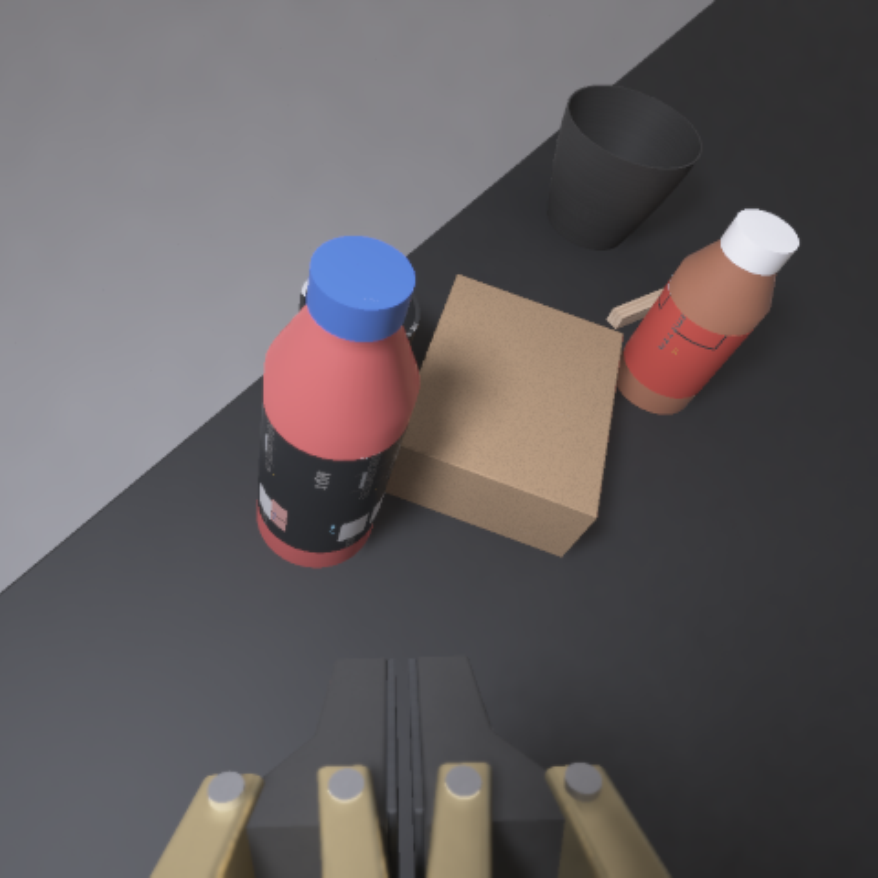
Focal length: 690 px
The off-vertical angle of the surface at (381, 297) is 90 deg.
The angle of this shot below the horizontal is 53 deg.
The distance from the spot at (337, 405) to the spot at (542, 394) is 5.6 inches.
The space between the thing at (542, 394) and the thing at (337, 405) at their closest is 0.2 inches.
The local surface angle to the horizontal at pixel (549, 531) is 90 deg.
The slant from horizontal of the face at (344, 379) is 66 deg.
